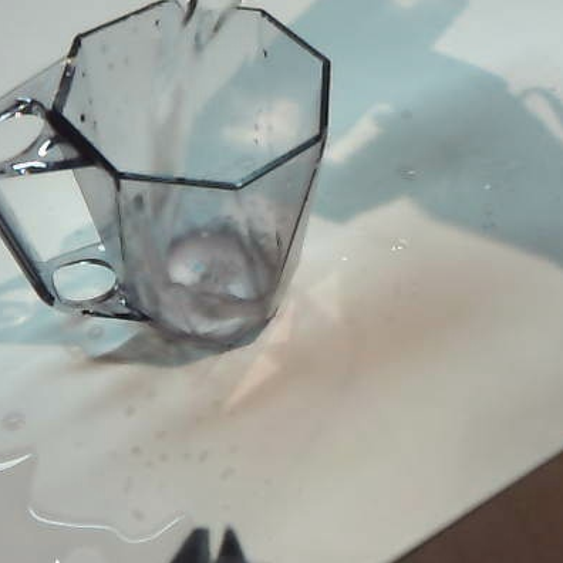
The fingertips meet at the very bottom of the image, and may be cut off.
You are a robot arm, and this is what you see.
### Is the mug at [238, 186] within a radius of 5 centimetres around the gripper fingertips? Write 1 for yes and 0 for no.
0

